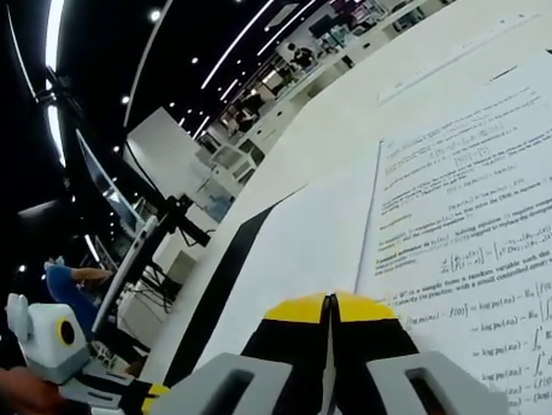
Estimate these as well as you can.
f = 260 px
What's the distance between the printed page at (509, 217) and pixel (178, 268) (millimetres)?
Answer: 1966
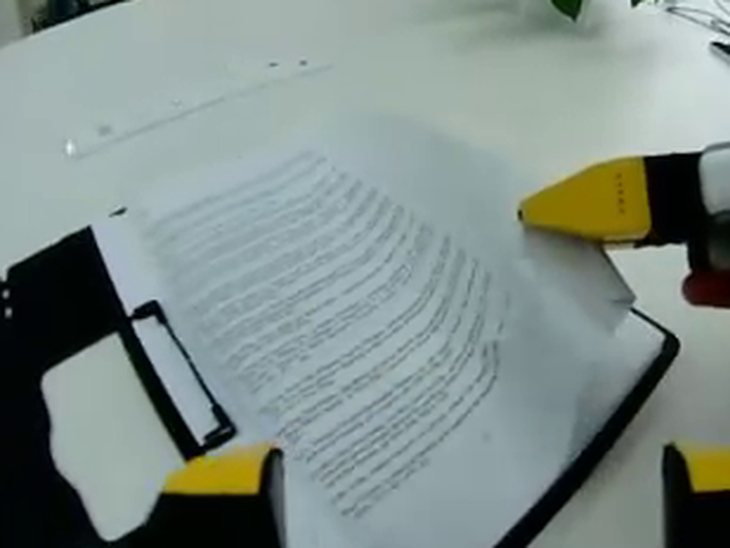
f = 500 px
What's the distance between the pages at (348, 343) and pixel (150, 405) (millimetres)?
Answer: 105
